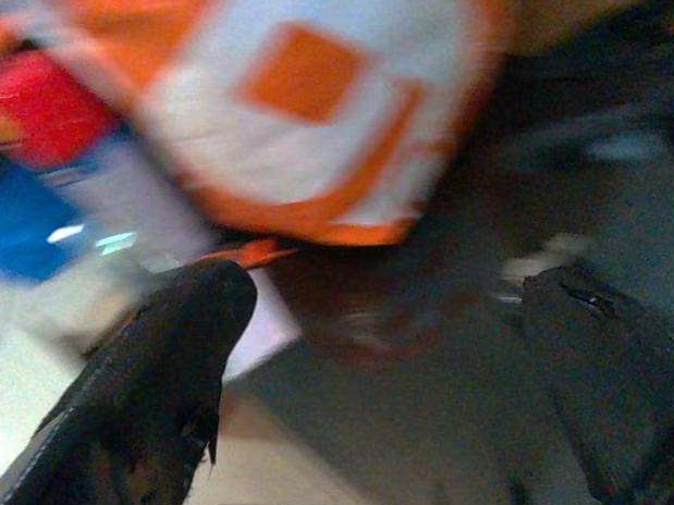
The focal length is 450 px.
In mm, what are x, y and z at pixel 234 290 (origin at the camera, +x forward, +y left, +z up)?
(93, 21, -8)

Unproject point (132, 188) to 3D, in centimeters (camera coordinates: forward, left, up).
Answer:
(32.8, 15.1, 4.7)

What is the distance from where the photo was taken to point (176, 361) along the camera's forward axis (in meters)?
0.069

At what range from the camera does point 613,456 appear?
2.72 inches

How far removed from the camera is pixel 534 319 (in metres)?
0.096

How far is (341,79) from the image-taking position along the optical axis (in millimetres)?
246

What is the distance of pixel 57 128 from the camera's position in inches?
11.17

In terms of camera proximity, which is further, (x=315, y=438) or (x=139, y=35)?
(x=315, y=438)

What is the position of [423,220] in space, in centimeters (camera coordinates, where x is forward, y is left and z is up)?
(35.4, -7.0, 2.5)

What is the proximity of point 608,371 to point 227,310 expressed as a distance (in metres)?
0.069

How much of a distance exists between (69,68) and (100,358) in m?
0.270

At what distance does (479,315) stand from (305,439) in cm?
14.3

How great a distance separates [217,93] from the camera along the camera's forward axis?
237mm

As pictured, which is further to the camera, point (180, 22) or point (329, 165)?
point (329, 165)

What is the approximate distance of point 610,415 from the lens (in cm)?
7.1

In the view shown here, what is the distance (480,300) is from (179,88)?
231 mm

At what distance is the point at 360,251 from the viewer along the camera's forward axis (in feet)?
1.171

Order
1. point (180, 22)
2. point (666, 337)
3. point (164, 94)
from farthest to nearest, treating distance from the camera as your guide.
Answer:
point (164, 94) → point (180, 22) → point (666, 337)

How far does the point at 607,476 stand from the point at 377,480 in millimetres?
222

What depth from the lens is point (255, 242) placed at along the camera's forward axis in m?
0.392

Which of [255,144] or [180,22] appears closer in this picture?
[180,22]

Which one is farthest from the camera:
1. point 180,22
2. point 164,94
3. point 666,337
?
point 164,94

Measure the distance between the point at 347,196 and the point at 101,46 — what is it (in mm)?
167
